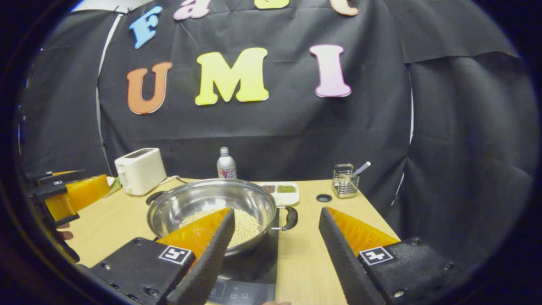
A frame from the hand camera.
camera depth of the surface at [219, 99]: 77.1 cm
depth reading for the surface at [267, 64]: 71.9 cm
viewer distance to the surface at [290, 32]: 66.6 cm
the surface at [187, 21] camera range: 63.6 cm
